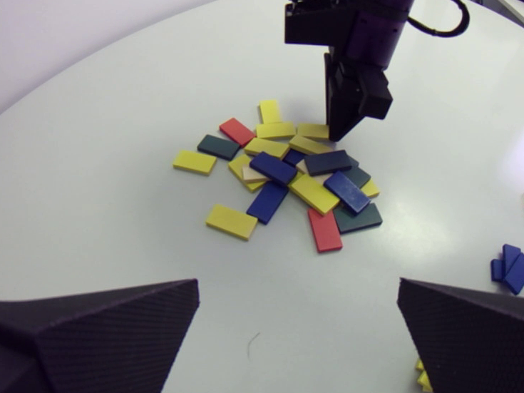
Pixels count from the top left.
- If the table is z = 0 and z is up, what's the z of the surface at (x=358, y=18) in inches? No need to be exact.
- Approximately 6 inches
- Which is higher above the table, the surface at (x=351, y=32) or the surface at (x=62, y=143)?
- The surface at (x=351, y=32)
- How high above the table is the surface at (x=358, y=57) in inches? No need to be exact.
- Approximately 4 inches
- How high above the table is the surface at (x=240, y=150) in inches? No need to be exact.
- Approximately 0 inches
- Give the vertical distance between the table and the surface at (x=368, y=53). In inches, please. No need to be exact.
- Approximately 4 inches
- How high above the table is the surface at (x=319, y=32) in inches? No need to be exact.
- Approximately 5 inches
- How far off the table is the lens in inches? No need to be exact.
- Approximately 10 inches
